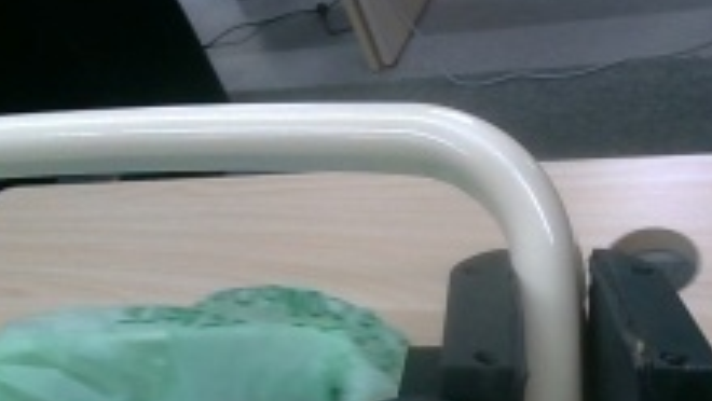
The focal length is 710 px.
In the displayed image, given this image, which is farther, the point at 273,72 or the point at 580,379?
the point at 273,72

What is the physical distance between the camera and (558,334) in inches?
3.52

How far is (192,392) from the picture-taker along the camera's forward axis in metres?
0.218

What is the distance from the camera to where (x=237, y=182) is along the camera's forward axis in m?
0.538

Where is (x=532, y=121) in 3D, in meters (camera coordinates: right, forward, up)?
(0.381, 1.497, 0.171)

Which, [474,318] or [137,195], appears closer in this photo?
[474,318]

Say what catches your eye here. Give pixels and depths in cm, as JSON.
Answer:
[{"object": "white tube", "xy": [545, 312], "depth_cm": 9.0}]

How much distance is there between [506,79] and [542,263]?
1.615m

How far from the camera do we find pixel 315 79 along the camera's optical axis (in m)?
1.931

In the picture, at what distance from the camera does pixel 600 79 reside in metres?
1.529

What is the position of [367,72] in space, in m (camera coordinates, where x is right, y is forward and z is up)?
(0.038, 1.868, 0.325)

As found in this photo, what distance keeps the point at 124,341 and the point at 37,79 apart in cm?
149.7

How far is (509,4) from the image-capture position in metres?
1.892

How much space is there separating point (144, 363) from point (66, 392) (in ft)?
0.096

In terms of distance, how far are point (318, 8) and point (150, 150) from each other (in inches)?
84.84

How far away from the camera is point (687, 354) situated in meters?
0.070

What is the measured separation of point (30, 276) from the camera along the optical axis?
541 mm

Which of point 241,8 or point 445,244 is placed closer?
point 445,244
